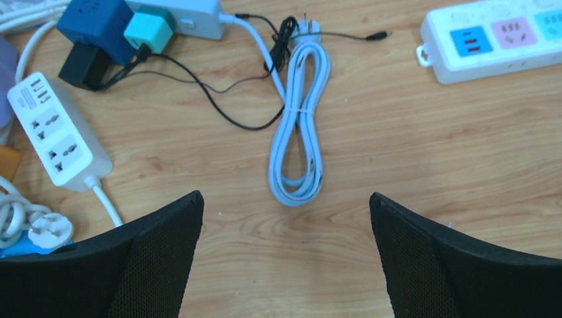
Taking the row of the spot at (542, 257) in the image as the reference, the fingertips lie above it.
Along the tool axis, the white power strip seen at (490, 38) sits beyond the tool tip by 20.4 centimetres.
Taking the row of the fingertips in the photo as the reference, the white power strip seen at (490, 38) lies above it.
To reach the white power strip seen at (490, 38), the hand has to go right.
